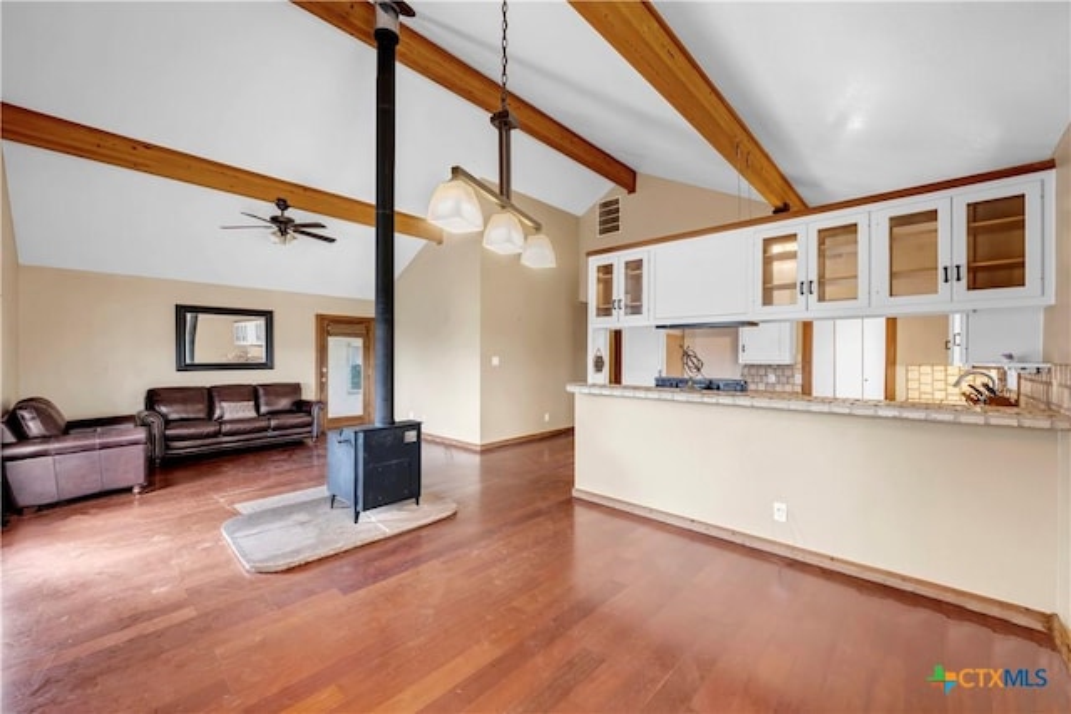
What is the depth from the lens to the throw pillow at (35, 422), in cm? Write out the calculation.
Opposite edges: (18, 409), (43, 437)
Physical size parallel to the image plane ≈ 32.7 cm
Apparent size = √((43 - 18)² + (437 - 409)²) = 38 px
Focal length ≈ 440 px
Distance = focal length · physical size / apparent size = 440 · 32.7 / 38 = 378.6 cm
